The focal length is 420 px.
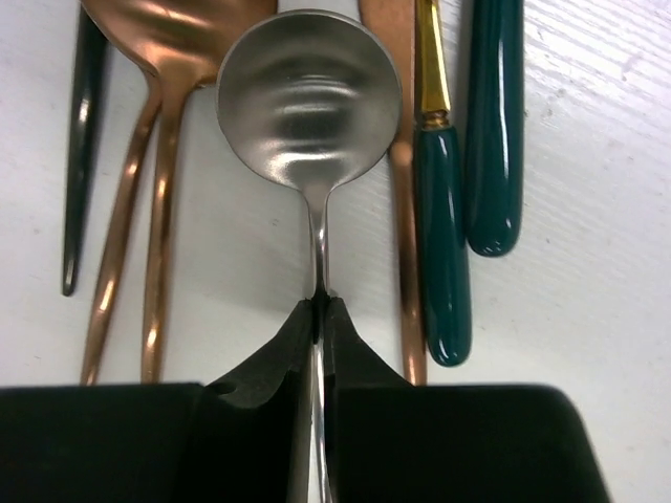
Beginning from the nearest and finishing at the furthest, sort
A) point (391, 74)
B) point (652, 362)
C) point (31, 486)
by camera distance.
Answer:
point (31, 486) < point (391, 74) < point (652, 362)

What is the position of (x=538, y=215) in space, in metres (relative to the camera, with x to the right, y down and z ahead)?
(0.064, -0.012, 0.131)

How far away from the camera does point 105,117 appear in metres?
0.125

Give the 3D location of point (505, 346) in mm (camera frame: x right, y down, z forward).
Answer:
(63, 34, 154)

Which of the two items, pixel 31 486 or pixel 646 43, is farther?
pixel 646 43

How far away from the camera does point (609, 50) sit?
110 mm

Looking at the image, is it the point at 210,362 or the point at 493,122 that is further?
the point at 210,362

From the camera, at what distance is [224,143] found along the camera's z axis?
12.6cm

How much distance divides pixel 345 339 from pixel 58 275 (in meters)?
0.115

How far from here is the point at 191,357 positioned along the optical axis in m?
0.164

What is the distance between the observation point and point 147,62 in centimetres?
11.3

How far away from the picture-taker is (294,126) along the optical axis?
111 mm

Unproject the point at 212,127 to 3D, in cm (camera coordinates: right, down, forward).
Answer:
(-3.8, -3.8, 12.4)

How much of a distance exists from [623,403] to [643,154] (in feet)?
0.332

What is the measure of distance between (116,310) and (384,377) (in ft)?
0.394

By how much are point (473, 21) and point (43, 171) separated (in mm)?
137

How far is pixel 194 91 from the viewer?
12.0 centimetres

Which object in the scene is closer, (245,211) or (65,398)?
(65,398)

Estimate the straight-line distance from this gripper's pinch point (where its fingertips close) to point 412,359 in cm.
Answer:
3.9

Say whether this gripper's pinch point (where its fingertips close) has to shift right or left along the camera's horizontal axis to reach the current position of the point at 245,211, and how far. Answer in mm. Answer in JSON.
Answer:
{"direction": "left", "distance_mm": 25}

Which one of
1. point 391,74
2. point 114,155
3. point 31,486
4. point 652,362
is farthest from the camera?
point 652,362

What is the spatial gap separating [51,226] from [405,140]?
12.3 centimetres

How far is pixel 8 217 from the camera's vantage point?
14.1 centimetres

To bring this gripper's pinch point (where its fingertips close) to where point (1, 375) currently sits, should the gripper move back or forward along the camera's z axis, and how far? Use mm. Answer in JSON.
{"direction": "forward", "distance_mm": 25}

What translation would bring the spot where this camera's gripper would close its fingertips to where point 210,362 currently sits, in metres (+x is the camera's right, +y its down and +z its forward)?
(-0.045, 0.024, 0.015)

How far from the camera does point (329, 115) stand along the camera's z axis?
0.362 feet

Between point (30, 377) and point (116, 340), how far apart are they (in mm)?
48
